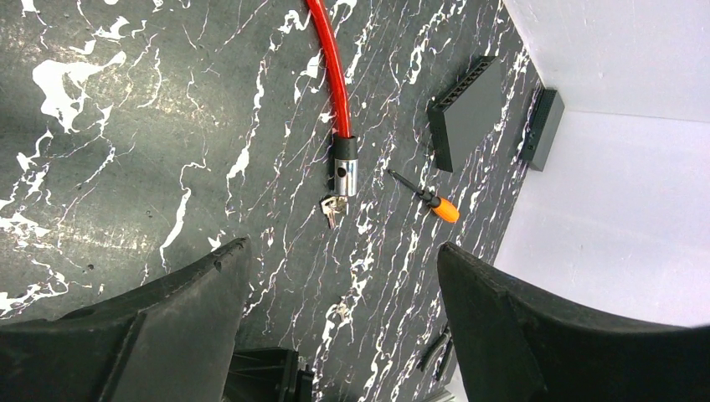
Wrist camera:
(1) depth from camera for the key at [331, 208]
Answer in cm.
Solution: The z-distance from the camera to the key at [331, 208] is 39.2 cm.
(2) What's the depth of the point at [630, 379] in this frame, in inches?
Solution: Along the camera's viewing axis, the point at [630, 379] is 2.1 in out.
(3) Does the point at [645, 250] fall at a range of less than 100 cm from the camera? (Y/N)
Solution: Y.
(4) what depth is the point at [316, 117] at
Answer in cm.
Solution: From the lens, the point at [316, 117] is about 34.5 cm away.
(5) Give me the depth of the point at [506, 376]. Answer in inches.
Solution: Seen from the camera, the point at [506, 376] lies at a depth of 3.3 in.
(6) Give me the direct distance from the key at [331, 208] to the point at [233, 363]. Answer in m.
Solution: Measured point to point, the key at [331, 208] and the point at [233, 363] are 0.175 m apart.
